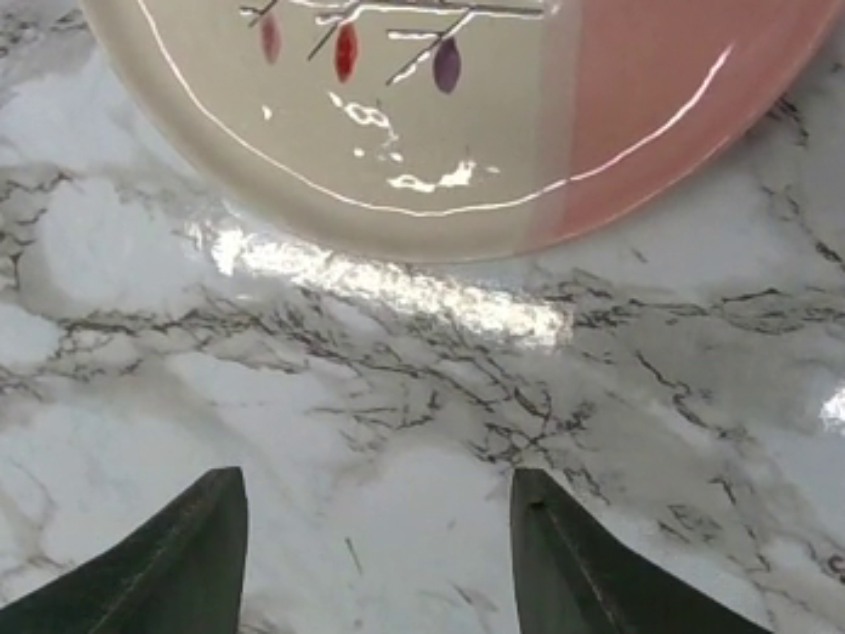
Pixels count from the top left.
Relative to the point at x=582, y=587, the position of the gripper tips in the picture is higher.
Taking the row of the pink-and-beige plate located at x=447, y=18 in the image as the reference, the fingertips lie below it.
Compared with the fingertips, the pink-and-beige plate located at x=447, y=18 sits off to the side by 0.6 inches right.
